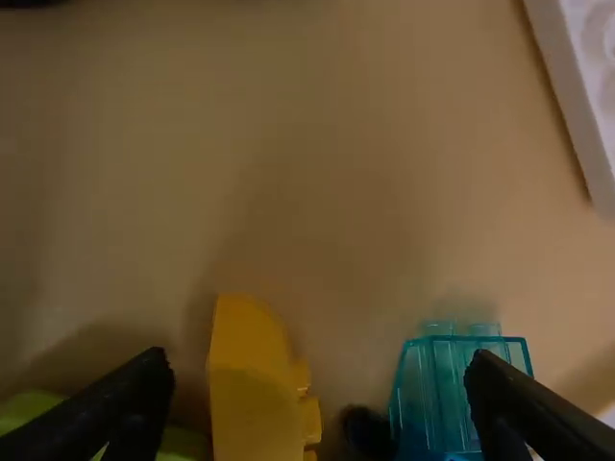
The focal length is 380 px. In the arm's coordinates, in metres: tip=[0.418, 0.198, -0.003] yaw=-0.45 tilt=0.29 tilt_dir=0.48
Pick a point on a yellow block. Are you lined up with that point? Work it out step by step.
Yellow block: at (252, 389)
Spot straight below the gripper: (307, 337)
Gap right in the picture ≈ -0.017 m
Gap up in the picture ≈ 0.007 m (measured in the arm's xy plane; from this camera angle, the point appears below the landing spot)
Picture right, in the arm's axes = (cos(yaw), sin(yaw)) = (cos(-0.45), sin(-0.45)) = (0.900, -0.435)
Picture up, in the arm's axes = (-sin(yaw), cos(yaw)) = (0.435, 0.900)
Move = gap right × picture right + gap up × picture up = -0.017 × (0.900, -0.435) + 0.007 × (0.435, 0.900) = (-0.012, 0.014) m
Target = tip + move = (0.418, 0.198) + (-0.012, 0.014) = (0.406, 0.212) m
Distance to move = √((-0.012)² + 0.014²) = 0.018 m
Lined up (within 0.02 m)? 0.018 < 0.02, so yes
